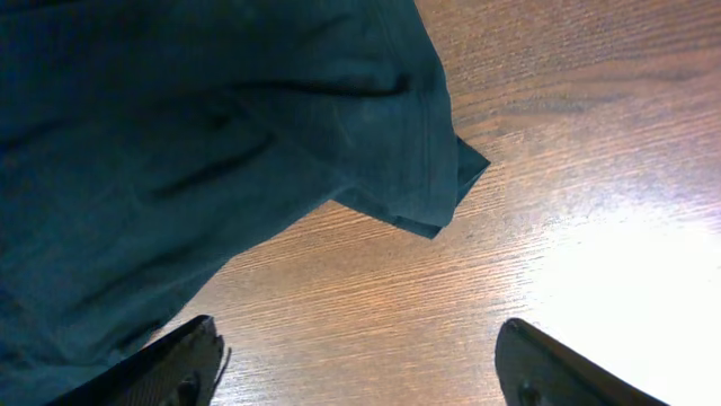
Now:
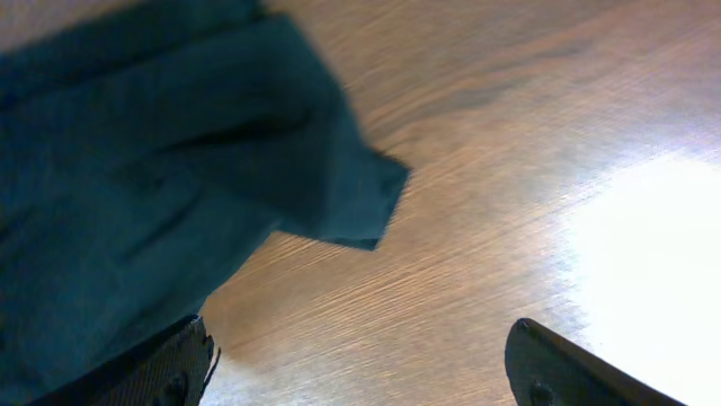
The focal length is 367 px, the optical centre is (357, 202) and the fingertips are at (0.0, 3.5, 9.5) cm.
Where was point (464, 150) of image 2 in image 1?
[546, 155]
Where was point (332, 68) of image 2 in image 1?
[433, 41]
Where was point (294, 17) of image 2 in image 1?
out of view
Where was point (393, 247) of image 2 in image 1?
[450, 238]
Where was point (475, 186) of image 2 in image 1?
[548, 193]
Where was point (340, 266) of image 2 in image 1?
[390, 248]
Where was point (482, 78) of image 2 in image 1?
[582, 86]
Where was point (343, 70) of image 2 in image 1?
[444, 46]
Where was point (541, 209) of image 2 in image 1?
[605, 228]
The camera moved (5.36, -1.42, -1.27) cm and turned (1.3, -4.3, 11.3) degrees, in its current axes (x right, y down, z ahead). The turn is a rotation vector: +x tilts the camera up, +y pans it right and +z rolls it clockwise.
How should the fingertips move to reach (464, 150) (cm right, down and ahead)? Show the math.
In image 1: (546, 155)
Lens distortion: small
Without the rotation = (546, 155) rotated by (-1.3, 4.3, -11.3) degrees = (569, 121)
Parallax in x = 569 − 464 = 105 px
Pixels from centre = 569 − 357 = 212 px
Depth = (focal length × move right − pixels from centre × move ahead) ÷ parallax = (367 × 5.36 − 212 × (-1.27)) ÷ 105 = (1967.12 − (-269.24)) ÷ 105 = 2236.36 ÷ 105 = 21.3 cm
Right of the camera = (x − centre x) × depth ÷ focal length = (464 − 357) × 21.3 ÷ 367 = 6.2 cm
Down from the camera = (y − centre y) × depth ÷ focal length = (150 − 202) × 21.3 ÷ 367 = -3.0 cm
Offset = (right, down, depth) − fingertips = (6.2, -3.0, 21.3) − (0.0, 3.5, 9.5) = (6.2, -6.5, 11.8) cm
Is that point where the fingertips would close? no
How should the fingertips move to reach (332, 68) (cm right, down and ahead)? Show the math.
In image 1: (433, 41)
Lens distortion: small
Without the rotation = (433, 41) rotated by (-1.3, 4.3, -11.3) degrees = (428, 34)
Parallax in x = 428 − 332 = 96 px
Pixels from centre = 428 − 357 = 71 px
Depth = (focal length × move right − pixels from centre × move ahead) ÷ parallax = (367 × 5.36 − 71 × (-1.27)) ÷ 96 = (1967.12 − (-90.17)) ÷ 96 = 2057.29 ÷ 96 = 21.4 cm
Right of the camera = (x − centre x) × depth ÷ focal length = (332 − 357) × 21.4 ÷ 367 = -1.5 cm
Down from the camera = (y − centre y) × depth ÷ focal length = (68 − 202) × 21.4 ÷ 367 = -7.8 cm
Offset = (right, down, depth) − fingertips = (-1.5, -7.8, 21.4) − (0.0, 3.5, 9.5) = (-1.5, -11.3, 11.9) cm
Is that point where the fingertips would close? no
